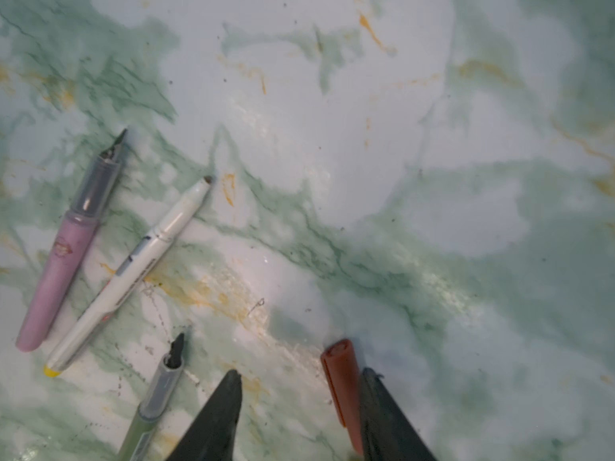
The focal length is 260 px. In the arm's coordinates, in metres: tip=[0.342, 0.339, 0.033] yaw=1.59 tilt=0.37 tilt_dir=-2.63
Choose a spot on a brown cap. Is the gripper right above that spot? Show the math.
Brown cap: at (339, 358)
Spot straight below the gripper: (303, 351)
Offset right in the picture ~ 0.015 m
Offset up in the picture ~ 0.004 m
Picture right, in the arm's axes = (cos(yaw), sin(yaw)) = (cos(1.59), sin(1.59)) = (-0.019, 1.000)
Picture up, in the arm's axes = (-sin(yaw), cos(yaw)) = (-1.000, -0.019)
Move = offset right * picture right + offset up * picture up = 0.015 * (-0.019, 1.000) + 0.004 * (-1.000, -0.019) = (-0.004, 0.015) m
New position = tip + move = (0.342, 0.339) + (-0.004, 0.015) = (0.338, 0.354) m
Length of the move = sqrt((-0.004)**2 + 0.015**2) = 0.016 m
Lined up (within 0.02 m)? 0.016 < 0.02, so yes
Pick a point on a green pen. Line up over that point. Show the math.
Green pen: at (150, 408)
Spot straight below the gripper: (303, 351)
Offset right in the picture ~ -0.071 m
Offset up in the picture ~ -0.030 m
Picture right, in the arm's axes = (cos(yaw), sin(yaw)) = (cos(1.59), sin(1.59)) = (-0.019, 1.000)
Picture up, in the arm's axes = (-sin(yaw), cos(yaw)) = (-1.000, -0.019)
Move = offset right * picture right + offset up * picture up = -0.071 * (-0.019, 1.000) + (-0.030) * (-1.000, -0.019) = (0.031, -0.070) m
New position = tip + move = (0.342, 0.339) + (0.031, -0.070) = (0.373, 0.269) m
Length of the move = sqrt(0.031**2 + (-0.070)**2) = 0.077 m
Already lined up (within 0.02 m)? 0.077 >= 0.02, so no
